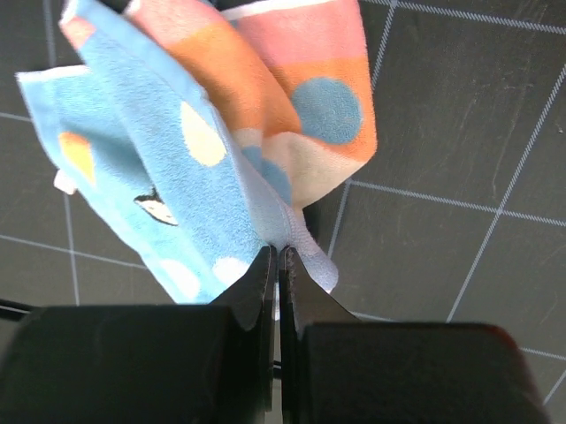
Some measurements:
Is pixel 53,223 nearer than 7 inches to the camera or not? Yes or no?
no
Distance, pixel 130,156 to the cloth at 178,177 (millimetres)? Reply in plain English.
From pixel 130,156 to the cloth at 178,177 it is 58 millimetres.
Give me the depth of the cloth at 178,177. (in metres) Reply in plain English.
The camera sees the cloth at 178,177 at a depth of 0.199 metres.
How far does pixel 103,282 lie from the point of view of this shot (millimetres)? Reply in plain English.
The estimated depth of pixel 103,282 from the camera is 304 millimetres.
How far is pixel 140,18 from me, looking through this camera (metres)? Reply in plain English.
In camera coordinates, pixel 140,18 has a depth of 0.198 metres.
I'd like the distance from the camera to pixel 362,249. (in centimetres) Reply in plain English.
Relative to the camera, pixel 362,249 sits at a depth of 25.8 centimetres.
